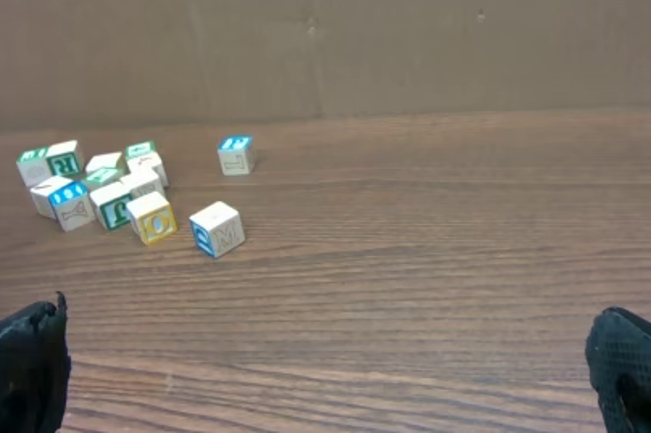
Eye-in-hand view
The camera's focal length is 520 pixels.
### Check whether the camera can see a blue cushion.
No

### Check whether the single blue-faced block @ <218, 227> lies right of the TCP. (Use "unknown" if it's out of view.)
No

